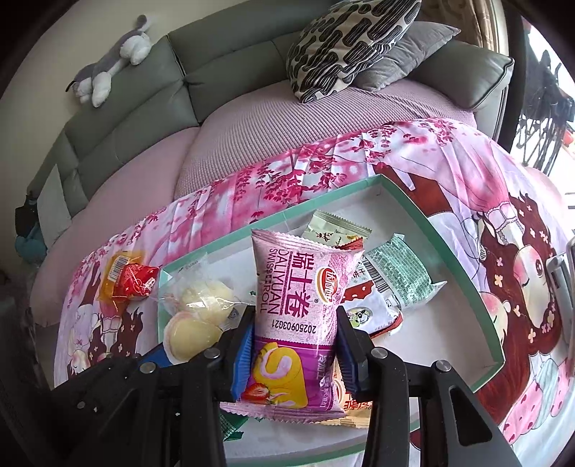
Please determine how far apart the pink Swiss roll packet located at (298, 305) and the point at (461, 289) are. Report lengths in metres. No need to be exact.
Roughly 0.16 m.
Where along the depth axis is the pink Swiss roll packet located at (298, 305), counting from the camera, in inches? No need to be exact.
About 4 in.
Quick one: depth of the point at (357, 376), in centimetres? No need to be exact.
About 7 cm from the camera.
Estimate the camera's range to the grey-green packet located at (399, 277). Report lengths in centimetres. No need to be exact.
The grey-green packet located at (399, 277) sits about 16 cm away.
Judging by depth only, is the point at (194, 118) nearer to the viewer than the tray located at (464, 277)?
no
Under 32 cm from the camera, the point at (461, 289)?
yes
